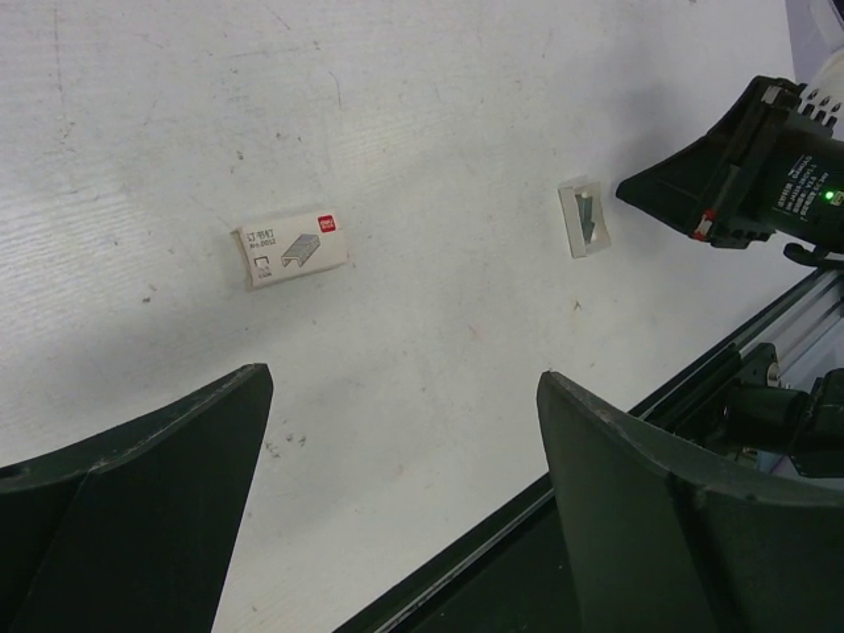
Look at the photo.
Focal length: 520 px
- distance from fingertips to the small white labelled staple box at (x=282, y=249)?
- About 13.7 cm.
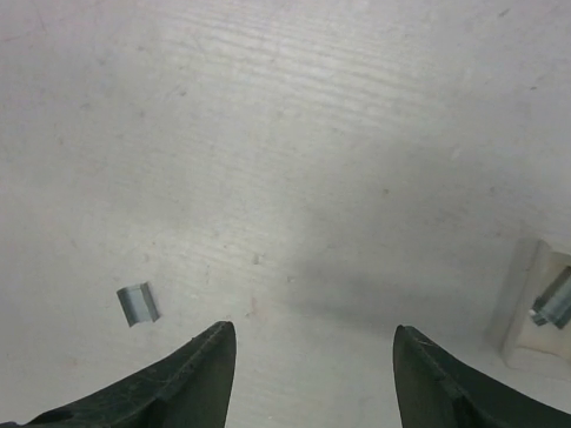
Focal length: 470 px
- distance from fingertips to the small white cardboard staple box at (x=545, y=349)?
- About 11.1 cm.
